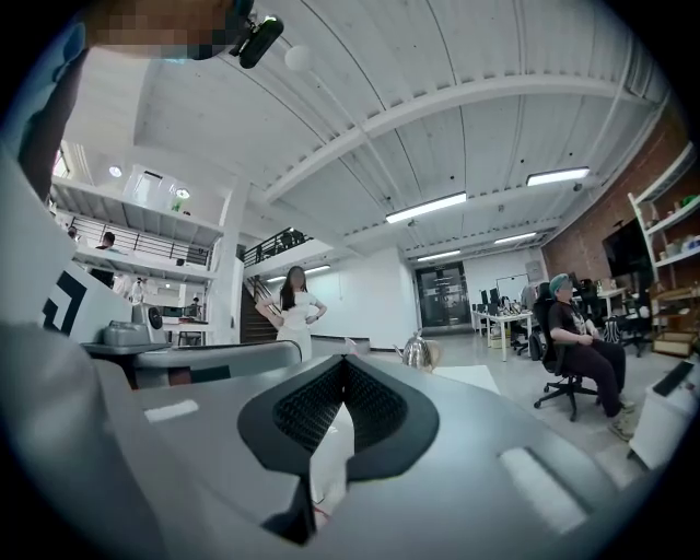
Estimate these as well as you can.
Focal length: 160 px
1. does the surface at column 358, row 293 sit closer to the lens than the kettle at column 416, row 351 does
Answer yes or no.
no
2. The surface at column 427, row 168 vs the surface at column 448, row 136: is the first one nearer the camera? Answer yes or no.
no
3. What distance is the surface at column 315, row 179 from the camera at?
about 214 cm
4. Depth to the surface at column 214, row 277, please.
about 133 cm
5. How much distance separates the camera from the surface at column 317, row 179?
about 214 cm
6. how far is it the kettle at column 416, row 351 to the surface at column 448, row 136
about 226 cm
